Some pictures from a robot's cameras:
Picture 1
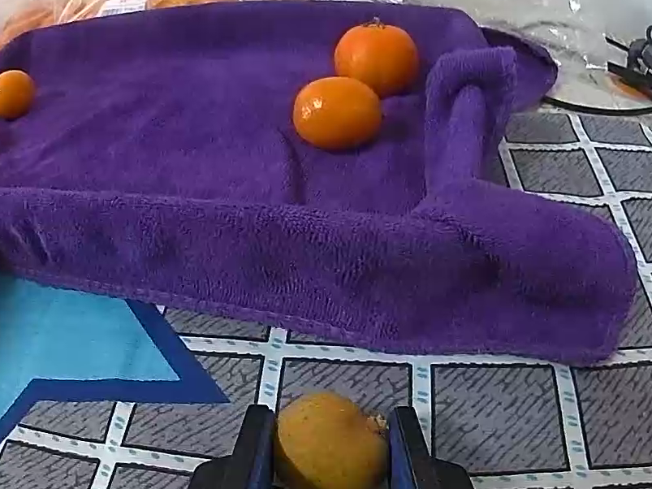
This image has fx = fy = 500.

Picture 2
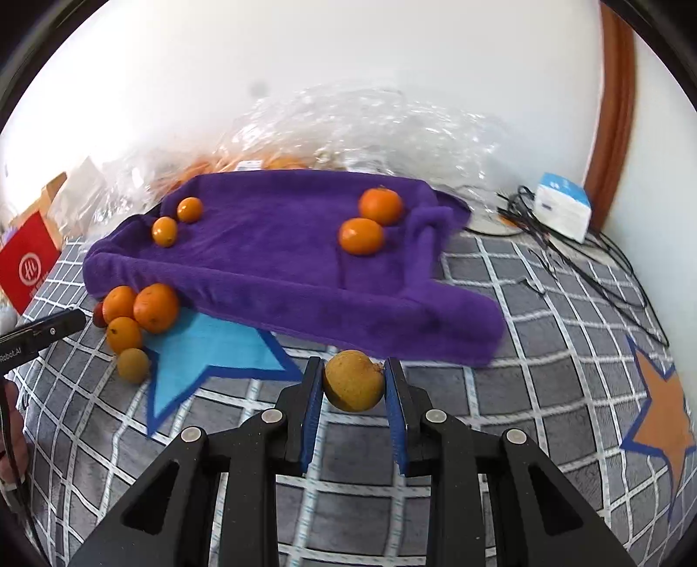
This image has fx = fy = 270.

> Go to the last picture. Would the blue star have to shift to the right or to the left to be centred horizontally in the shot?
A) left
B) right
B) right
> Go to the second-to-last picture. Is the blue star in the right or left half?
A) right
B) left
B) left
